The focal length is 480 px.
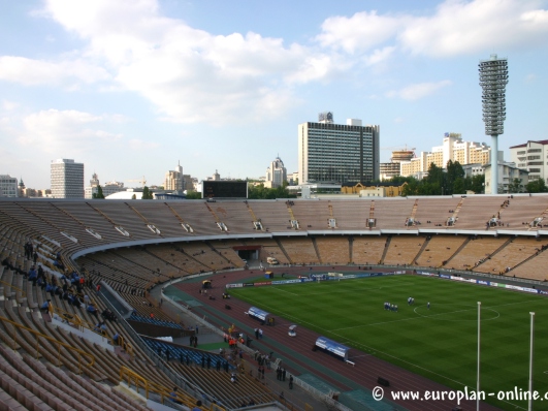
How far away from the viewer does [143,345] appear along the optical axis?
21491 millimetres

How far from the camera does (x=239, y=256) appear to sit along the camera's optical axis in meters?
72.6

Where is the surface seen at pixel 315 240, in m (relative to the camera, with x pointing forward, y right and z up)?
(77.23, 6.65, -5.59)

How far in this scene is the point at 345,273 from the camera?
6286 centimetres

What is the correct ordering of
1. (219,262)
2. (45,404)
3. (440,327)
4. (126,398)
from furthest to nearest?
(219,262) > (440,327) > (126,398) > (45,404)

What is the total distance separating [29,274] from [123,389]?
43.9 ft

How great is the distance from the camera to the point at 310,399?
2416cm

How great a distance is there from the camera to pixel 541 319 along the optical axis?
3871cm

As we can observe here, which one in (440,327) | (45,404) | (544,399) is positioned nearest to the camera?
(45,404)

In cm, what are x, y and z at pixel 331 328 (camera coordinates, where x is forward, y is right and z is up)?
(3630, 437, -936)

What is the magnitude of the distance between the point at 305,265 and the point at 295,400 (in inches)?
1784

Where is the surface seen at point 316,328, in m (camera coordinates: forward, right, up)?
(36.30, 3.20, -9.37)

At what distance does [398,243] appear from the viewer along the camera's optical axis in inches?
2930

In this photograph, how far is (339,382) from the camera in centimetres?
2641

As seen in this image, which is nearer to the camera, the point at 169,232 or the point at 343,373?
the point at 343,373

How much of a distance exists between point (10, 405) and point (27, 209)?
5142cm

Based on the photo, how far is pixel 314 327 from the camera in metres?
36.5

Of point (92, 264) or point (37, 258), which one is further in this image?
point (92, 264)

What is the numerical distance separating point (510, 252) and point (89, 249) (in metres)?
52.4

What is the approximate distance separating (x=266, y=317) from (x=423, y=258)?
3769 cm

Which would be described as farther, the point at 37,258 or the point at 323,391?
the point at 37,258

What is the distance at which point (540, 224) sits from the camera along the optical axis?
65.0 metres

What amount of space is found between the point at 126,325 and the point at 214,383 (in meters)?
5.18
